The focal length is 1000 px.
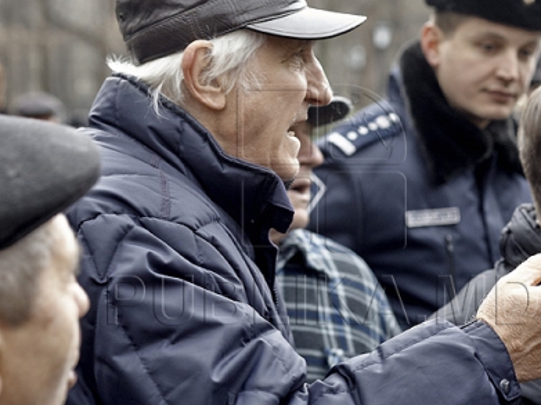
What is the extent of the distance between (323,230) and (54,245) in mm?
2604

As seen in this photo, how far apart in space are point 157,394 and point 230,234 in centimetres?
49

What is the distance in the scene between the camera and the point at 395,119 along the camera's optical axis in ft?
14.6

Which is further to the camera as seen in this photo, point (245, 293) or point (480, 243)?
point (480, 243)

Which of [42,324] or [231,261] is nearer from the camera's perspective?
[42,324]

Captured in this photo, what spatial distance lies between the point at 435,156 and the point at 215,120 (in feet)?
6.52

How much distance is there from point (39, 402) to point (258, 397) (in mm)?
440

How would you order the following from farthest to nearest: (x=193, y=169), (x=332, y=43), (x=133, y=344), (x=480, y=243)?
(x=332, y=43) → (x=480, y=243) → (x=193, y=169) → (x=133, y=344)

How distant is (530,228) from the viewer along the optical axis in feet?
9.72

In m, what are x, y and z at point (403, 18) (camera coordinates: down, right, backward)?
(-6.20, 4.47, -33.33)

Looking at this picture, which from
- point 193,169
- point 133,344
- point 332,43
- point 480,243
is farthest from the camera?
point 332,43

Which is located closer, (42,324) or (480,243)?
(42,324)

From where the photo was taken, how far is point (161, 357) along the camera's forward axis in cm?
192

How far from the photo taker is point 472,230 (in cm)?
416

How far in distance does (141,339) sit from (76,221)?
30 centimetres

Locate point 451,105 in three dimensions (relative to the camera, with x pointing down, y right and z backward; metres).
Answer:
(-0.43, 0.80, -4.38)

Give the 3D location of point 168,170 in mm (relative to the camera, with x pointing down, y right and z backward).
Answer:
(-72, -232, -2278)

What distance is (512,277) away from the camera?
2131 mm

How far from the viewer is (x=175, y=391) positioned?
6.25 feet

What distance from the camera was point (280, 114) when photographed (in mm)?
2499

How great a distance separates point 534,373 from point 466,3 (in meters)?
2.71

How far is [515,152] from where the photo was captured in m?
4.29

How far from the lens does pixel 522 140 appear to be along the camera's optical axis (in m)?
3.14
